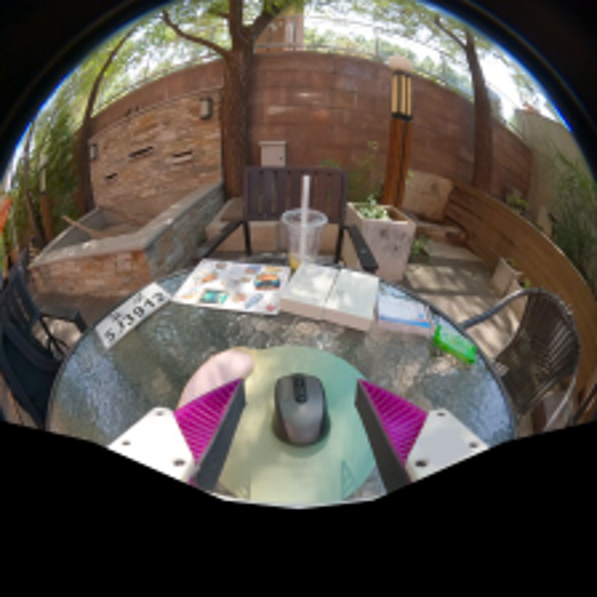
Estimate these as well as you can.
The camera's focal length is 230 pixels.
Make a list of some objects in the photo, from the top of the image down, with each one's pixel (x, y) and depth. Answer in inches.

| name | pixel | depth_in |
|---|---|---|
| dark wooden chair | [270, 193] | 40.4 |
| clear plastic cup | [291, 219] | 17.7 |
| stone planter | [390, 241] | 60.1 |
| sticker sheet | [243, 286] | 17.2 |
| white box | [305, 294] | 14.9 |
| white number plate | [153, 297] | 15.7 |
| white box | [353, 297] | 14.9 |
| white box | [395, 313] | 14.5 |
| bright green plastic object | [454, 345] | 12.1 |
| black computer mouse | [299, 398] | 9.0 |
| green mouse pad | [257, 467] | 7.5 |

